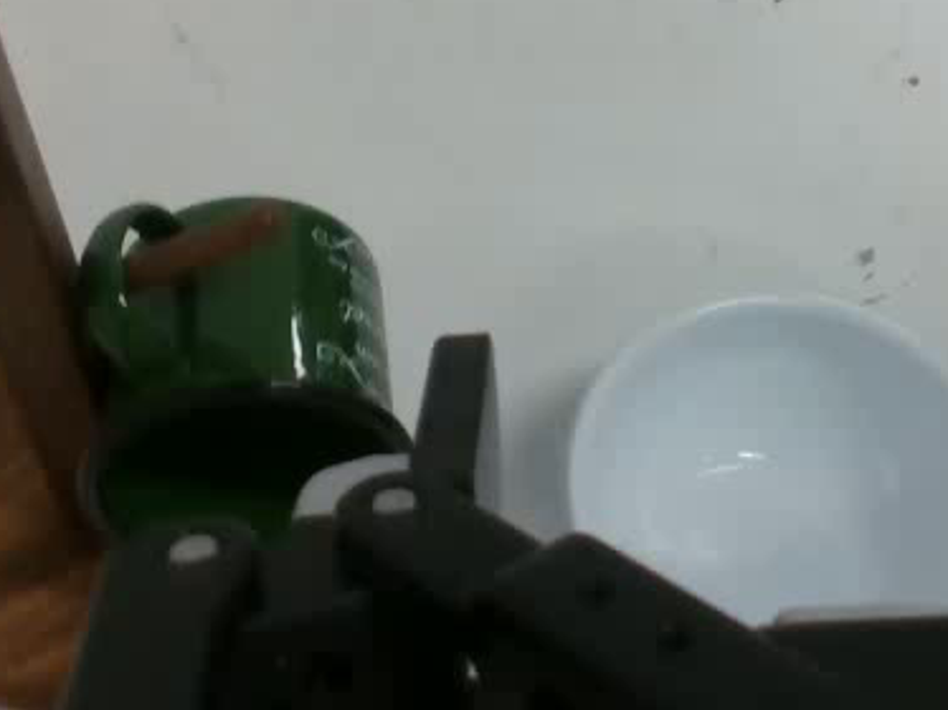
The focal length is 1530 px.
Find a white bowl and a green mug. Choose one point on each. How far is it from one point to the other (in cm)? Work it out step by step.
White bowl: pixel (781, 452), depth ~ 54.1 cm
Green mug: pixel (247, 376), depth ~ 40.2 cm
Difference in the image plane ~ 16.5 cm
Depth difference = 54.1 - 40.2 = 13.9 cm
Straight-line distance = sqrt(difference in the image plane**2 + depth difference**2) = sqrt(16.5**2 + 13.9**2) = 21.6 cm
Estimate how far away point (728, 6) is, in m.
0.692
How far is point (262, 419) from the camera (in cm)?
46.1
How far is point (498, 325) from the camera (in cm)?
57.8
